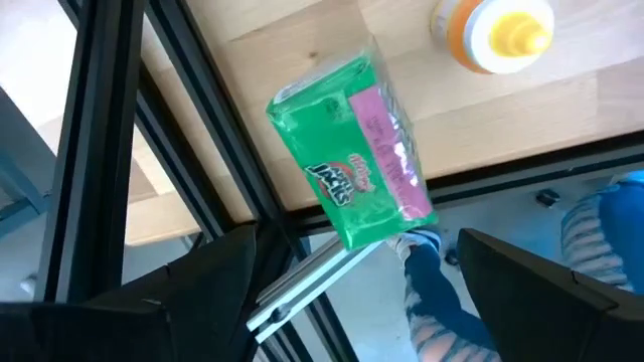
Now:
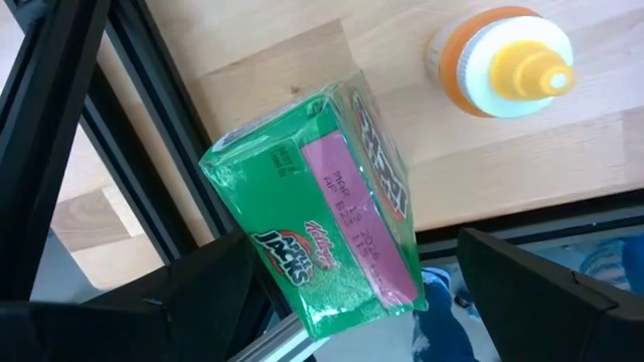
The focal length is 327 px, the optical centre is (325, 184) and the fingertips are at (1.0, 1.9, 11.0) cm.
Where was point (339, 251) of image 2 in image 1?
[374, 176]
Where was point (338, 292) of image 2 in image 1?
[372, 209]
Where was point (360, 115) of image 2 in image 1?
[382, 74]
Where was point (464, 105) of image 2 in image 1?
[467, 63]
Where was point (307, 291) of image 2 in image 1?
[348, 210]
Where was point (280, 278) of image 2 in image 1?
[326, 201]
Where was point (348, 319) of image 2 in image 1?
[379, 230]
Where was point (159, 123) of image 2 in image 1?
[189, 86]
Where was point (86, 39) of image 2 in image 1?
[133, 14]
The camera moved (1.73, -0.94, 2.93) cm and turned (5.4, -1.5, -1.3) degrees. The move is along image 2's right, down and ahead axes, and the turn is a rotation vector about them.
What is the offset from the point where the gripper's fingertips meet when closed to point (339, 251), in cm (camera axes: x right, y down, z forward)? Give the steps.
Same point in image 1: (374, 176)
Lens distortion: small
Without the rotation = (374, 176) rotated by (-5.4, 1.5, 1.3) degrees = (383, 208)
Disparity in x = 383 − 339 = 44 px
Pixels from centre = 383 − 325 = 58 px
Depth = (focal length × move right − pixels from centre × move ahead) / disparity = (327 × 1.73 − 58 × 2.93) / 44 = (565.71 − 169.94) / 44 = 395.77 / 44 = 9.0 cm
Right of the camera = (x − centre x) × depth / focal length = (339 − 325) × 9.0 / 327 = 0.4 cm
Down from the camera = (y − centre y) × depth / focal length = (251 − 184) × 9.0 / 327 = 1.8 cm
From the fingertips = (right, down, depth) − fingertips = (0.4, 1.8, 9.0) − (1.0, 1.9, 11.0) = (-0.6, -0.1, -2.0) cm
Between the fingers? yes
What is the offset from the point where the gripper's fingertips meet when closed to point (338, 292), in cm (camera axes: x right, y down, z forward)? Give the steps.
Same point in image 1: (372, 209)
Lens distortion: small
Without the rotation = (372, 209) rotated by (-5.4, 1.5, 1.3) degrees = (380, 242)
Disparity in y = 242 − 292 = -50 px
Pixels from centre = 242 − 184 = 58 px
Depth = (focal length × move down − pixels from centre × move ahead) / disparity = (327 × (-0.94) − 58 × 2.93) / (-50) = (-307.38 − 169.94) / (-50) = -477.32 / (-50) = 9.5 cm
Right of the camera = (x − centre x) × depth / focal length = (338 − 325) × 9.5 / 327 = 0.4 cm
Down from the camera = (y − centre y) × depth / focal length = (292 − 184) × 9.5 / 327 = 3.1 cm
From the fingertips = (right, down, depth) − fingertips = (0.4, 3.1, 9.5) − (1.0, 1.9, 11.0) = (-0.6, 1.2, -1.5) cm
Between the fingers? yes
